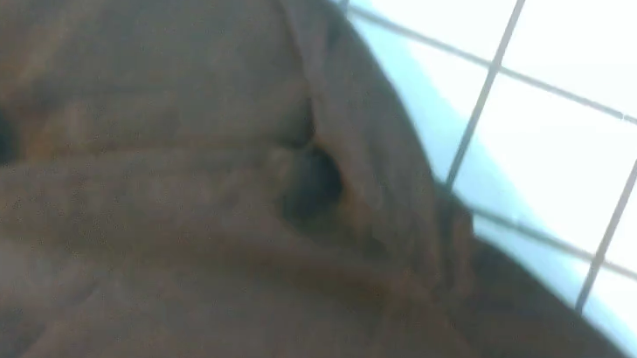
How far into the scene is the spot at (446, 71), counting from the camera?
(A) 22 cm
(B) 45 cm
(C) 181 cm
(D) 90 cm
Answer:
(A) 22 cm
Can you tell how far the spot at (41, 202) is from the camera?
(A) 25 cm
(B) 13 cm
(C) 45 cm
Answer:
(A) 25 cm
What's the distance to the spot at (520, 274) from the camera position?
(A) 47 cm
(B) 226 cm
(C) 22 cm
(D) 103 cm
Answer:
(C) 22 cm
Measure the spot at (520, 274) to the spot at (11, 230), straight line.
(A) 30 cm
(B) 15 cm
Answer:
(B) 15 cm
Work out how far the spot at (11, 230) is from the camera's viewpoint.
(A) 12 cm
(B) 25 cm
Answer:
(B) 25 cm
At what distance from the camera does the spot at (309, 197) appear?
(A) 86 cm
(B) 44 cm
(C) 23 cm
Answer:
(C) 23 cm
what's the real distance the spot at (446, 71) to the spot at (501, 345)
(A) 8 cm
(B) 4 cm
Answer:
(A) 8 cm
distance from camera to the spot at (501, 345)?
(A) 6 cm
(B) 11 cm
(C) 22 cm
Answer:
(C) 22 cm
